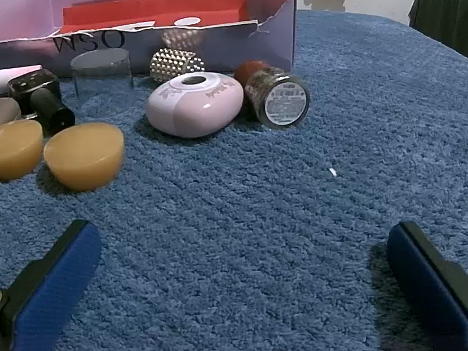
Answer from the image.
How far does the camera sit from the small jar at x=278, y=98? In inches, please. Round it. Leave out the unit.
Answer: 7
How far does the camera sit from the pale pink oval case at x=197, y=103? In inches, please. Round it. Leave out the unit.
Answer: 7
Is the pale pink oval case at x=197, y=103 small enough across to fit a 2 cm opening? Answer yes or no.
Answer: no
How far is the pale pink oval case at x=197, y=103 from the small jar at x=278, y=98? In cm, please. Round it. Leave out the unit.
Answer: 4
